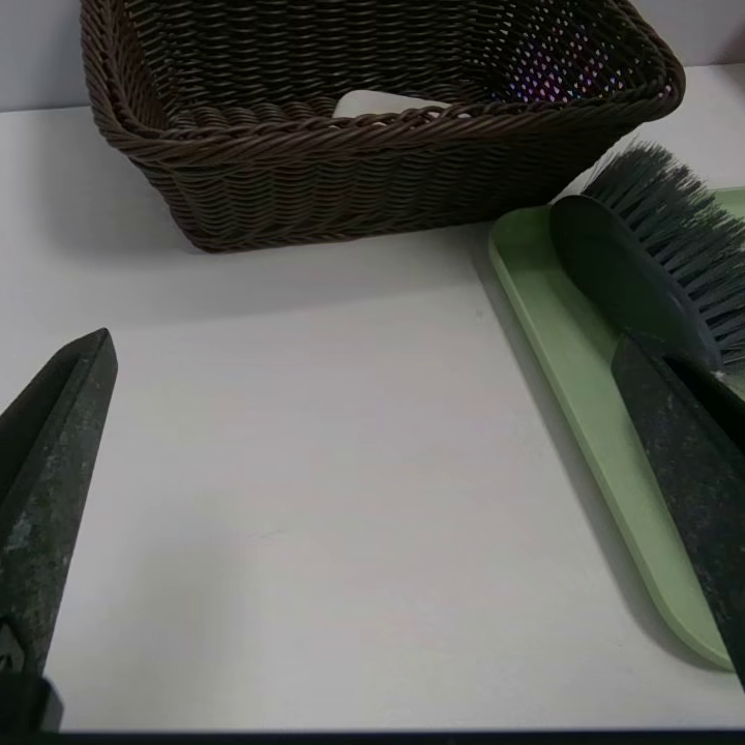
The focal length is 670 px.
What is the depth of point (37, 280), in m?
0.370
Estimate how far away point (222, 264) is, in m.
0.382
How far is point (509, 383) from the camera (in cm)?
33.7
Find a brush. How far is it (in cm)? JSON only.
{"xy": [666, 260], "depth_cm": 32.9}
